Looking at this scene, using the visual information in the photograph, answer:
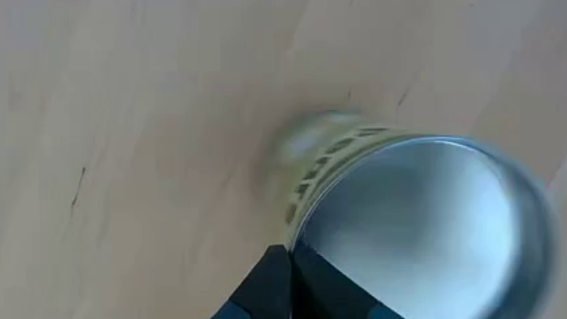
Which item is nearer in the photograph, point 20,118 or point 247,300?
point 247,300

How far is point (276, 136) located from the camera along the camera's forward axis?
8.16 inches

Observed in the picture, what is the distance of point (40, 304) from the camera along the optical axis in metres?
0.208

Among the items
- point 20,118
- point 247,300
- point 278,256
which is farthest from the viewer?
point 20,118

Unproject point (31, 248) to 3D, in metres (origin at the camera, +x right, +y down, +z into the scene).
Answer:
(-0.127, 0.044, 0.204)

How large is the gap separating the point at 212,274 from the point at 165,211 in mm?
39

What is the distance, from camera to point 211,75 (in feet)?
0.662

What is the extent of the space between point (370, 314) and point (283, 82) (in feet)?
0.490

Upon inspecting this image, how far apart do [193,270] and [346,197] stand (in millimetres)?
108

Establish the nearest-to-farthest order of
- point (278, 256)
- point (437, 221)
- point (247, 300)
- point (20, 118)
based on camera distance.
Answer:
1. point (247, 300)
2. point (278, 256)
3. point (437, 221)
4. point (20, 118)

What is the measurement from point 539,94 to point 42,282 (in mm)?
258

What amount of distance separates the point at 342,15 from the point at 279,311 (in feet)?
0.538

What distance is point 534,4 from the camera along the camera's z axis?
20.9 cm

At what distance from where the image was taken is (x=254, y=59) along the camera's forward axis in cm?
20.2

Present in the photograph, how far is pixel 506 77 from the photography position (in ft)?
0.696

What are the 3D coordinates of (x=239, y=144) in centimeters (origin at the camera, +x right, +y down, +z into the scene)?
(-2.2, -0.7, 20.6)

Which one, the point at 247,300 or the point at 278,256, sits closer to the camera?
the point at 247,300

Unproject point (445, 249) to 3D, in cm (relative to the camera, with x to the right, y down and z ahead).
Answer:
(5.2, 2.9, 14.3)

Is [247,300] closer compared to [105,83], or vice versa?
[247,300]

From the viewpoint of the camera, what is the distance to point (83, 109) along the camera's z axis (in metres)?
0.199

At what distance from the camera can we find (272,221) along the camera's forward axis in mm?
212

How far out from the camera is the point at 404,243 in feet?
0.463

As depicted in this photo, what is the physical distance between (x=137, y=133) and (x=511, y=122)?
0.580ft
